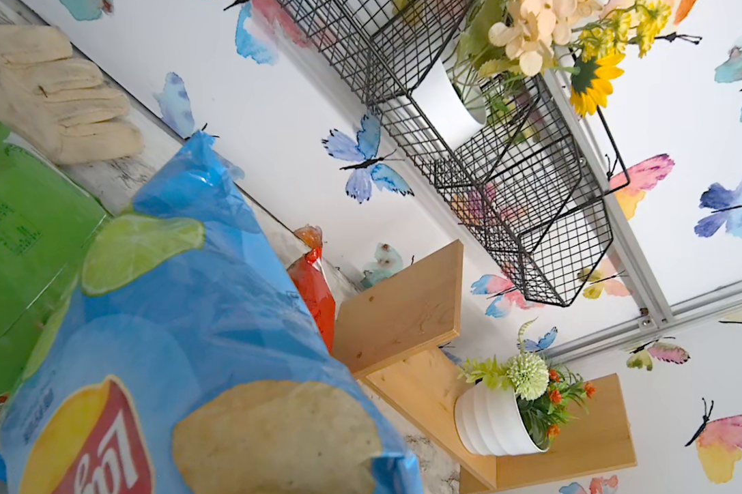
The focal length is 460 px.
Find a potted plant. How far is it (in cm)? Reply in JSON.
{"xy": [515, 407], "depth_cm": 65.3}
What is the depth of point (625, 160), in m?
0.620
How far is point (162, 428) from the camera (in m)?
0.116
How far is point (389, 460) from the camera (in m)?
0.099
